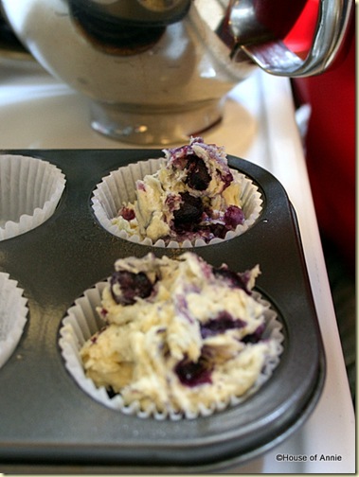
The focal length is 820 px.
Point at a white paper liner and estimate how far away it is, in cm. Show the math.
Location: (91, 324)
Edge pixels: (61, 346), (271, 371)
Apparent span = sqrt((271 - 61)**2 + (371 - 346)**2) = 211 px
Real span ~ 6.9 cm
Depth = focal length * real span / apparent span = 820 * 6.9 / 211 = 26.8 cm
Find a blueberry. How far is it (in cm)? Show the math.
Location: (220, 325)
Edge pixels: (201, 330), (243, 321)
Apparent span = sqrt((243 - 201)**2 + (330 - 321)**2) = 43 px
Real span ~ 1.4 cm
Depth = focal length * real span / apparent span = 820 * 1.4 / 43 = 26.7 cm
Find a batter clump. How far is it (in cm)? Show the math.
Location: (177, 334)
Edge pixels: (84, 344), (264, 326)
Apparent span = sqrt((264 - 84)**2 + (344 - 326)**2) = 181 px
Real span ~ 5.6 cm
Depth = focal length * real span / apparent span = 820 * 5.6 / 181 = 25.4 cm
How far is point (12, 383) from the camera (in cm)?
24.8
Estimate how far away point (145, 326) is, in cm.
25.7
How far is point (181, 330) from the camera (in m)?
0.25
